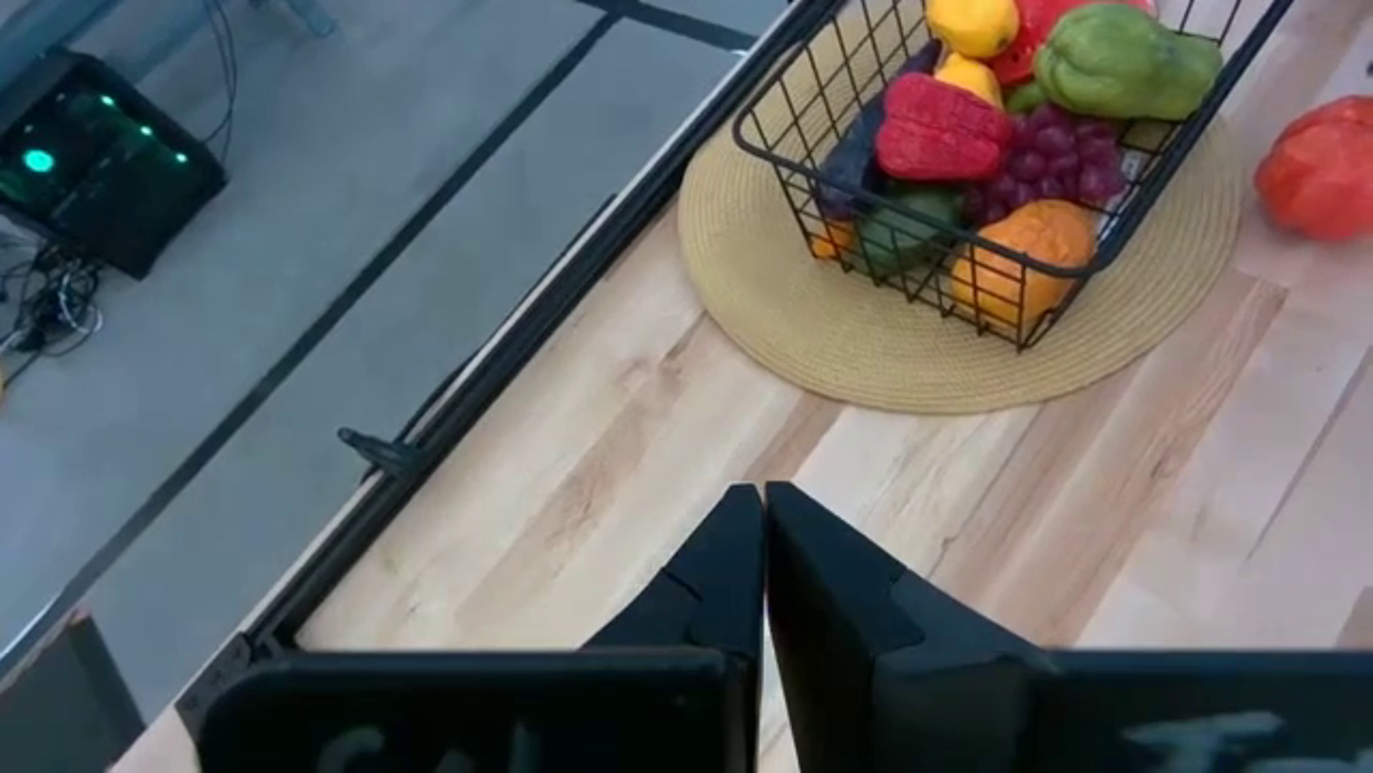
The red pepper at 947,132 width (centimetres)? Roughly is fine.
5cm wide.
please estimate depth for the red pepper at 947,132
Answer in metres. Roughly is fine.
The red pepper at 947,132 sits about 0.41m away.
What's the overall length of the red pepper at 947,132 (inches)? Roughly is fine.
Estimated 3in.
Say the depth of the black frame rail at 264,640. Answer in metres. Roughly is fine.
0.47m from the camera.
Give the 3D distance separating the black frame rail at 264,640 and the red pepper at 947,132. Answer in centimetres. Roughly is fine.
It's about 55cm.
